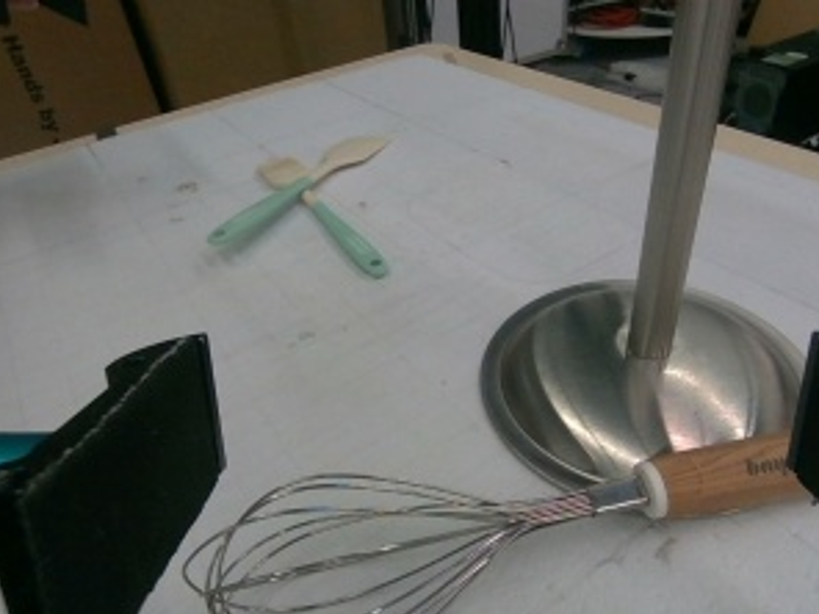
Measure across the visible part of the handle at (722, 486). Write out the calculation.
Physical size ≈ 2.1 cm
Edges: (714, 447), (727, 510)
Size in the image = sqrt((727 - 714)^2 + (510 - 447)^2) = 64 px
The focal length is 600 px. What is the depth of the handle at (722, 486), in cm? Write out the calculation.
Distance from the camera = focal length * physical size / size in the image = 600 * 2.1 / 64 = 19.7 cm
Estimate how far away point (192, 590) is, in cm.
21.2
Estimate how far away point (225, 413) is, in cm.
27.9
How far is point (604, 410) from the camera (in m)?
0.255
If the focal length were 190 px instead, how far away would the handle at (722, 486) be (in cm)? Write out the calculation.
Distance from the camera = focal length * physical size / size in the image = 190 * 2.1 / 64 = 6.2 cm
